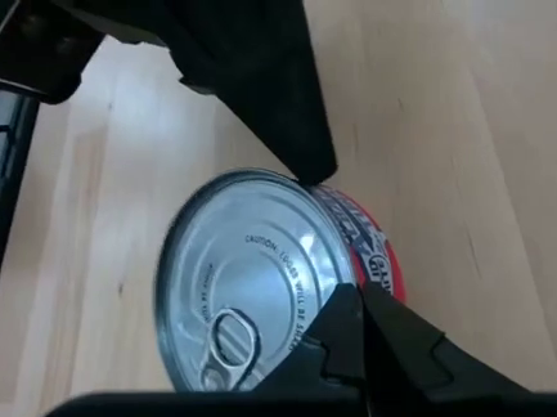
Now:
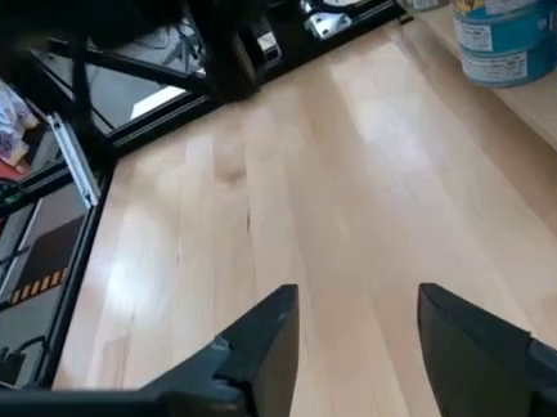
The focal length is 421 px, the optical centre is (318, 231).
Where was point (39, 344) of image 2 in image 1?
[2, 135]
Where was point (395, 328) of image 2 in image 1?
[518, 128]
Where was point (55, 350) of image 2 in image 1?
[23, 142]
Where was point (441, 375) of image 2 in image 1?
on the gripper
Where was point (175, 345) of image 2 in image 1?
[164, 142]
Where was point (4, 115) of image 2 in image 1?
out of view
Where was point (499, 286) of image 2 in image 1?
out of view
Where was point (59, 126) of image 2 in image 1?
out of view
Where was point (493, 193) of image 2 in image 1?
out of view
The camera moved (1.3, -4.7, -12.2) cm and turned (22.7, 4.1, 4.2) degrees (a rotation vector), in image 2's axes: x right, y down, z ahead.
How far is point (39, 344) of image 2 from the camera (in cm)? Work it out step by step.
In image 1: (2, 135)
Lens distortion: small
With the camera's turn undone = (2, 135) rotated by (-22.7, -4.1, -4.2) degrees = (-48, 330)
Parallax in x = -48 - 39 = -87 px
Pixels from centre = -48 - 318 = -366 px
Depth = (focal length * move right - pixels from centre * move ahead) / parallax = (421 * 1.3 - (-366) * (-12.2)) / (-87) = (547.3 - 4465.2) / (-87) = -3917.9 / (-87) = 45.0 cm
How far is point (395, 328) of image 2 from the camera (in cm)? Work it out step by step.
In image 1: (518, 128)
Lens distortion: small
With the camera's turn undone = (518, 128) rotated by (-22.7, -4.1, -4.2) degrees = (476, 285)
Parallax in x = 476 - 395 = 81 px
Pixels from centre = 476 - 318 = 158 px
Depth = (focal length * move right - pixels from centre * move ahead) / parallax = (421 * 1.3 - 158 * (-12.2)) / 81 = (547.3 - (-1927.6)) / 81 = 2474.9 / 81 = 30.6 cm
